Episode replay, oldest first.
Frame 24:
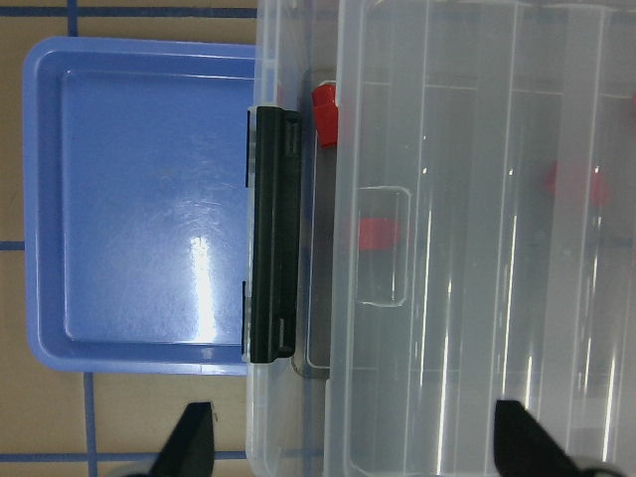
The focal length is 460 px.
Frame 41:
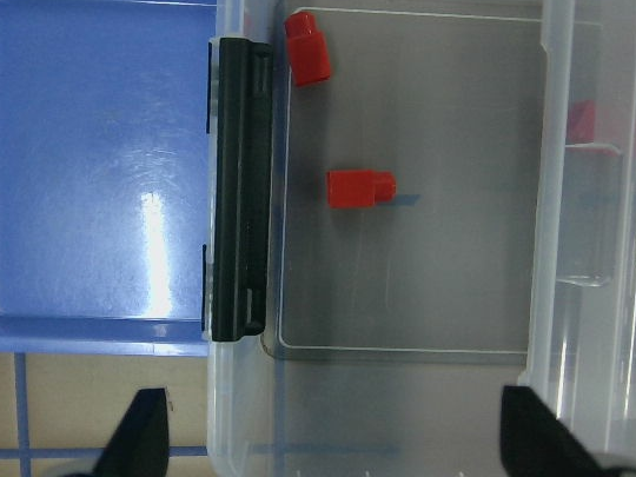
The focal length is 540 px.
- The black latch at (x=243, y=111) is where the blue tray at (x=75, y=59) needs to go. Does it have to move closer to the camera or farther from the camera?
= closer
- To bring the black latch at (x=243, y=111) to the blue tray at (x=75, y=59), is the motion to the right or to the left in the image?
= left
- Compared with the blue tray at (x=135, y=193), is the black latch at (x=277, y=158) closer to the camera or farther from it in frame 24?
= closer
